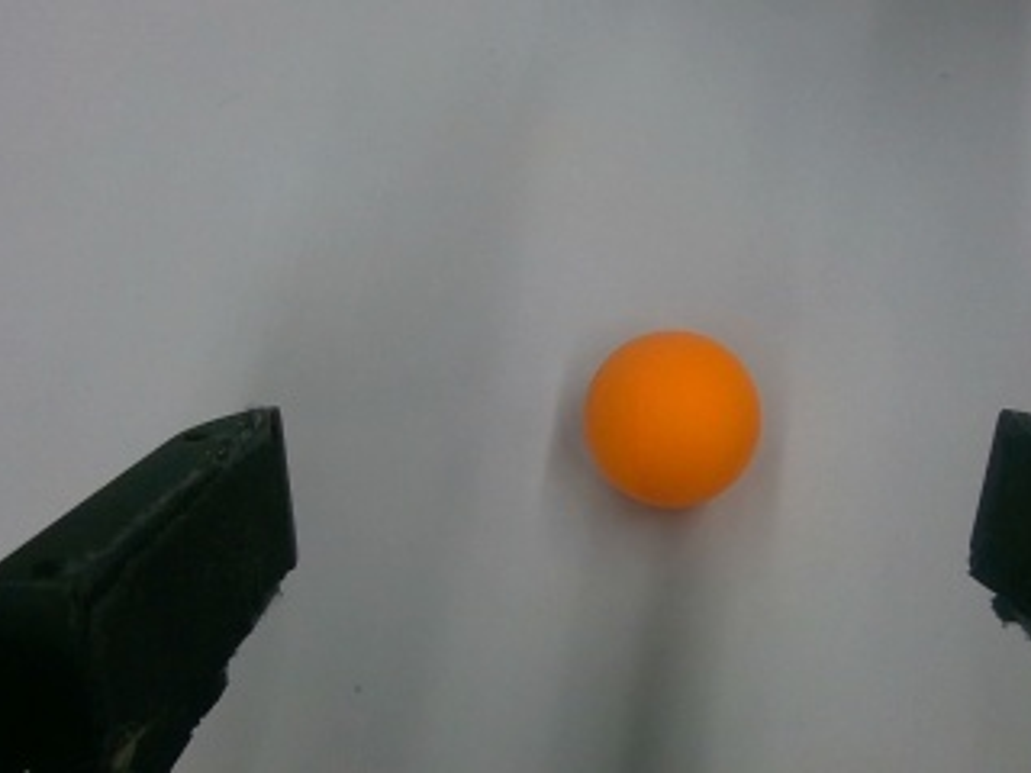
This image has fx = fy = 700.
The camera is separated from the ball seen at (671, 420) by 0.15 m.
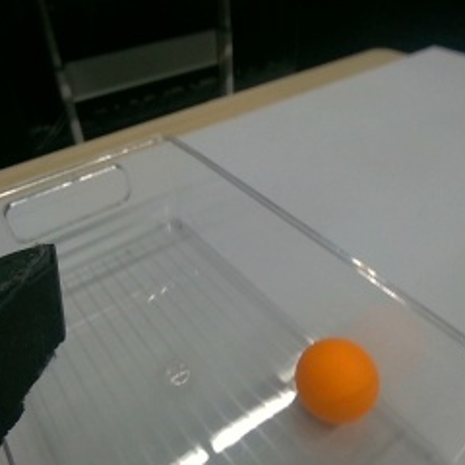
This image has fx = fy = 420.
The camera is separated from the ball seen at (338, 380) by 0.20 m.
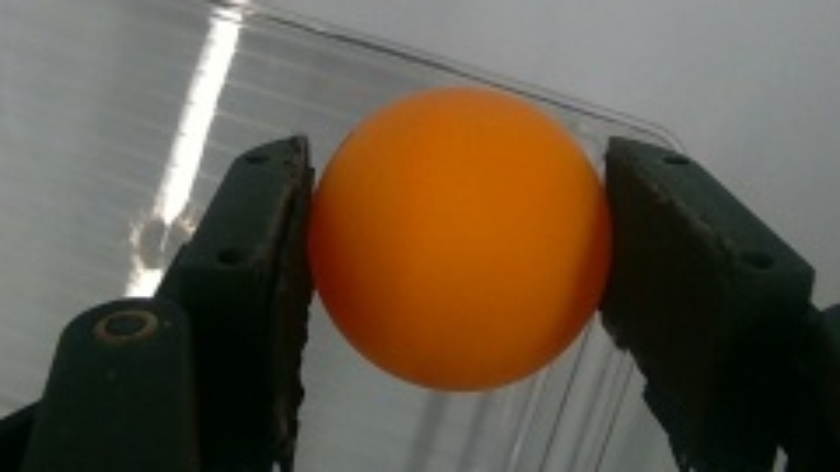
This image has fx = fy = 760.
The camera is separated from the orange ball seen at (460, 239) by 0.08 m.
